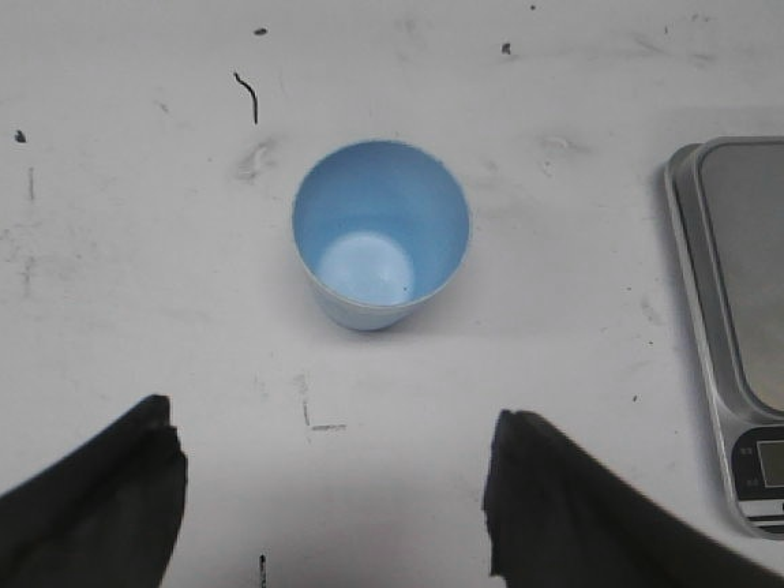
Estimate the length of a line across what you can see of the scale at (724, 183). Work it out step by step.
True size ≈ 17.1 cm
Opposite edges: (724, 138), (724, 480)
Size in pixels = 480 − 138 = 342 px
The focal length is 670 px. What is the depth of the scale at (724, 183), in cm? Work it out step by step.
Depth = focal length × true size / size in pixels = 670 × 17.1 / 342 = 33.5 cm
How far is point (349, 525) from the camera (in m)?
0.32
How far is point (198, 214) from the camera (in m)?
0.36
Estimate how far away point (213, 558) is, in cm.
31.0
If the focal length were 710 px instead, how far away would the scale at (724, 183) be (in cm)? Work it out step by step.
Depth = focal length × true size / size in pixels = 710 × 17.1 / 342 = 35.5 cm
